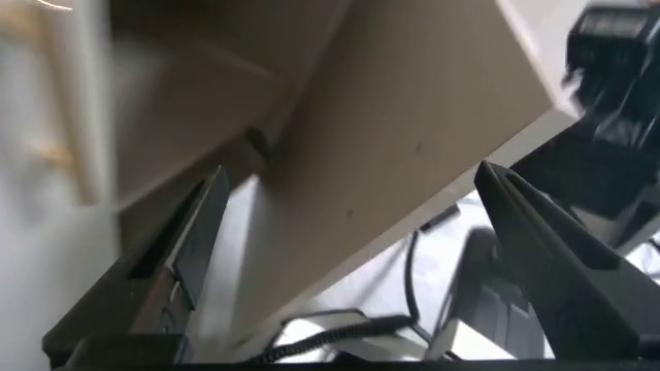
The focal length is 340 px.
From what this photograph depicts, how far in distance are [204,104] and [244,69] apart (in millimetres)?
119

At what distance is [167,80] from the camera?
0.49m

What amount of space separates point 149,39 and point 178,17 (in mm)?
90

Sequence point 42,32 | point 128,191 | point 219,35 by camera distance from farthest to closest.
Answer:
point 219,35
point 128,191
point 42,32

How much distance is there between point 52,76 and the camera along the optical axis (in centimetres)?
15.9

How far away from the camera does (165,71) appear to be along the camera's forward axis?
19.48 inches

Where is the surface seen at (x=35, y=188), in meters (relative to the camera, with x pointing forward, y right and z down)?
(0.210, -0.185, 0.000)

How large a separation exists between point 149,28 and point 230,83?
15.2 centimetres

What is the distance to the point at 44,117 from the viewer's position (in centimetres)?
17.5

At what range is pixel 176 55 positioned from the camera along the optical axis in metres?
0.52

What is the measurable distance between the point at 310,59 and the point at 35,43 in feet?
1.50

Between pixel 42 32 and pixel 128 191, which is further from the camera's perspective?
pixel 128 191

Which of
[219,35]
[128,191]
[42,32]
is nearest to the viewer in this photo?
[42,32]

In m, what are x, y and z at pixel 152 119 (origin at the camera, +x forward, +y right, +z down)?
(0.441, -0.232, -0.092)

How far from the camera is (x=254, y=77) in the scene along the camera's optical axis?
22.69 inches

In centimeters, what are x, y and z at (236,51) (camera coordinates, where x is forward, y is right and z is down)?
(58.9, -16.0, -24.2)

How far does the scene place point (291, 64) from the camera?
0.59m

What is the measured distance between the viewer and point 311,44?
21.59 inches

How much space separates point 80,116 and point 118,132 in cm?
25.0

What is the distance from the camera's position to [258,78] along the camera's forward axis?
22.84 inches

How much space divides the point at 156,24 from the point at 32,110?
0.46 meters
